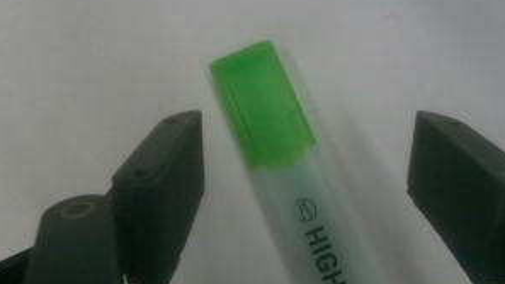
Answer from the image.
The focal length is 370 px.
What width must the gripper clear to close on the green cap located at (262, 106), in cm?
2.4 cm
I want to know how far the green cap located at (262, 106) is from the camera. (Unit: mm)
124 mm
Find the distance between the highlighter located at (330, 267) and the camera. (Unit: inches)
4.5 in
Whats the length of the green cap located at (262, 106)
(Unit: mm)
41 mm
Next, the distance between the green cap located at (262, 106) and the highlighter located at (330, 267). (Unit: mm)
56 mm
